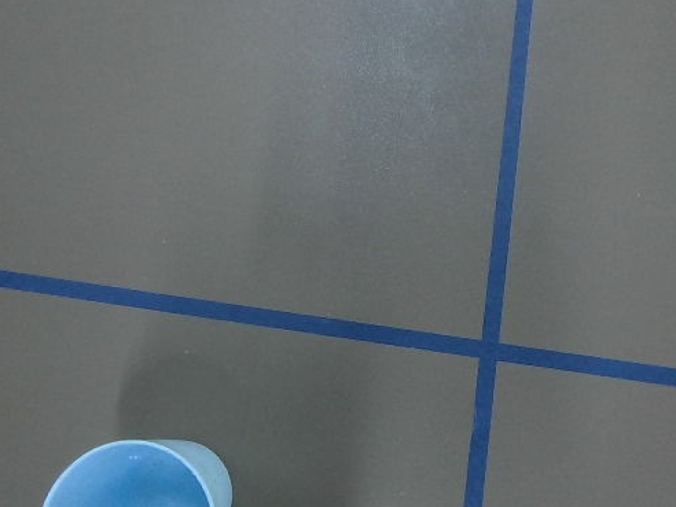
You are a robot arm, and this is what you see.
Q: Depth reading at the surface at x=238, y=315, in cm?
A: About 37.1 cm from the camera.
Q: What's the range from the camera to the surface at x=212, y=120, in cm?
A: The camera is 39.1 cm from the surface at x=212, y=120.
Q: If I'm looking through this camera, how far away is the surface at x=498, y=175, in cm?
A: I'd say 37.9 cm.
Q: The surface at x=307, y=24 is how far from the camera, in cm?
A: 39.9 cm, roughly.
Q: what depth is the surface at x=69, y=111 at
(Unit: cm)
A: Depth: 39.5 cm.
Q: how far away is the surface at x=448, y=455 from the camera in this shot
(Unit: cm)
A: The depth is 35.5 cm.
